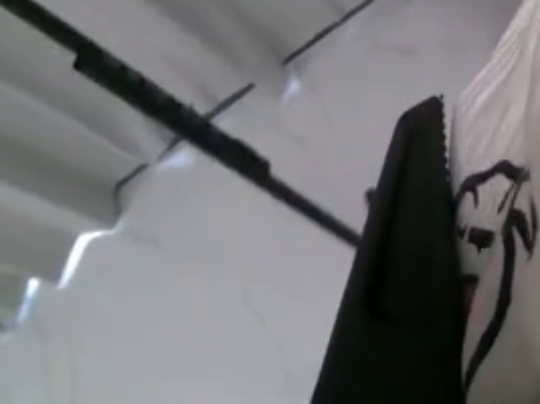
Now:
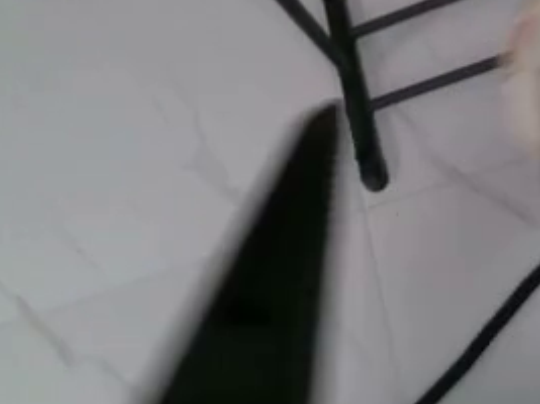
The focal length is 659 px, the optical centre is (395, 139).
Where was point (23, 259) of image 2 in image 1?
out of view
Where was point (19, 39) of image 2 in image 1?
[114, 298]
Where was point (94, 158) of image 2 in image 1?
[193, 398]
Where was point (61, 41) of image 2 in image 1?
[150, 293]
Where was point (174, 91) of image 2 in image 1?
[256, 320]
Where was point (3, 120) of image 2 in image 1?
[108, 377]
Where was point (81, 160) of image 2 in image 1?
[182, 402]
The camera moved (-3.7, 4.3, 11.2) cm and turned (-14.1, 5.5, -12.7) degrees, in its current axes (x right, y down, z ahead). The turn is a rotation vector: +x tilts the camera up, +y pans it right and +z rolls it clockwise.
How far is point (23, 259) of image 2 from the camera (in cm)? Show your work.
Match in image 1: out of view, so can't triangulate
Estimated depth ≈ 118.9 cm
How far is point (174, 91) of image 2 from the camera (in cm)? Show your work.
Match in image 1: (256, 320)
Lens distortion: small
Corrected for the turn = (256, 320) rotated by (14.1, -5.5, 12.7) degrees = (175, 116)
Disparity in y = 116 − 91 = 25 px
Pixels from centre = 116 − 139 = -23 px
Depth = (focal length × move down − pixels from centre × move ahead) / disparity = (659 × 4.3 − (-23) × 11.2) / 25 = (2833.7 − (-257.6)) / 25 = 3091.3 / 25 = 123.7 cm
